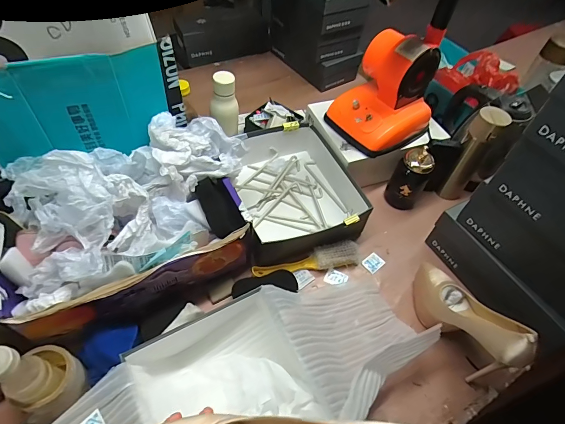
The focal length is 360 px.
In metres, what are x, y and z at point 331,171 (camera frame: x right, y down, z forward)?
(0.119, -0.097, 0.857)

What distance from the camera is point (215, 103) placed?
786mm

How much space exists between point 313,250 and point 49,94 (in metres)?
0.554

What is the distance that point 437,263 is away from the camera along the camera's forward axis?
793mm

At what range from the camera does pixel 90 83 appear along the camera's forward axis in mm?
593

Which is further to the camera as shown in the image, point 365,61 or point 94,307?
point 365,61

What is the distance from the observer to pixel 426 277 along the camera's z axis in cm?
67.3

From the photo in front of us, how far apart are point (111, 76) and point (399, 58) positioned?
54.4 centimetres

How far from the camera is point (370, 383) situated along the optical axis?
1.774 ft

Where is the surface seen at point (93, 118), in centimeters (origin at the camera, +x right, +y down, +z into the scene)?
(-34.0, -16.8, 63.9)

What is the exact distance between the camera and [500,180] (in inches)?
22.41

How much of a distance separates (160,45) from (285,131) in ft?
1.189

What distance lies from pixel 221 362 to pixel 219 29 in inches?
56.87

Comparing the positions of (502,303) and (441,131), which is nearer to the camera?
(502,303)

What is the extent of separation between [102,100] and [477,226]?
0.714m

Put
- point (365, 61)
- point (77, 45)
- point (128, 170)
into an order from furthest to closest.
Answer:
point (365, 61)
point (128, 170)
point (77, 45)

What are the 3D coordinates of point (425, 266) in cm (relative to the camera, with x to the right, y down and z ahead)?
(27.8, 10.6, 68.9)

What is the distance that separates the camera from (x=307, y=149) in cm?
93.1

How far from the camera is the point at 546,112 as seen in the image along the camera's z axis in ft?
1.507

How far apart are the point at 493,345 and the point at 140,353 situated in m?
0.526

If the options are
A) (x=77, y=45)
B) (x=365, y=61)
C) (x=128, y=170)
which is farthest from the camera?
(x=365, y=61)

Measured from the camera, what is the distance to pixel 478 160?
0.798 m
